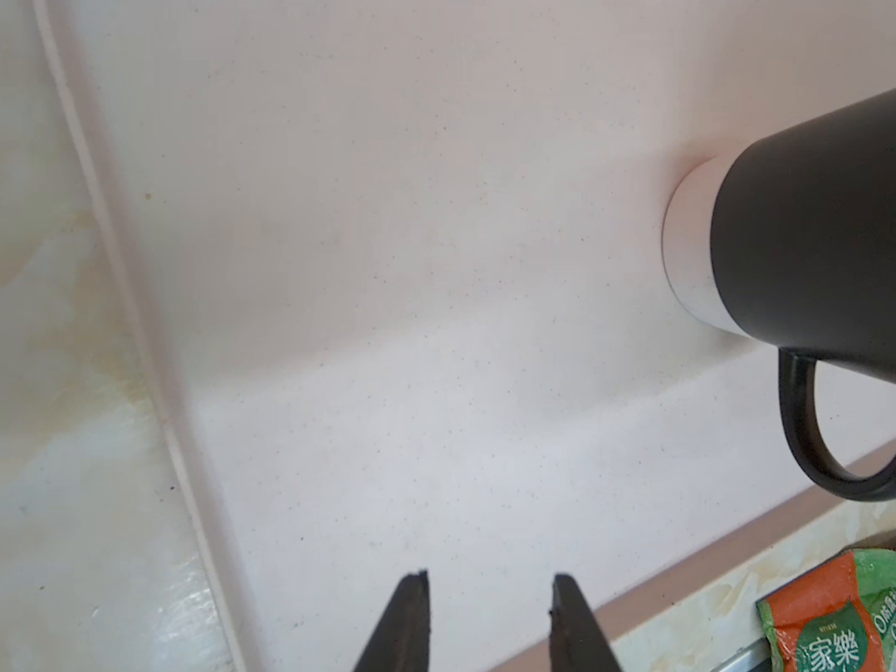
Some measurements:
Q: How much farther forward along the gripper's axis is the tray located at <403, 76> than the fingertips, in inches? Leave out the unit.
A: 5.4
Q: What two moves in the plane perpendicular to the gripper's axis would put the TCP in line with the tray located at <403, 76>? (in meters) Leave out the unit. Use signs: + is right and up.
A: -0.029, 0.061
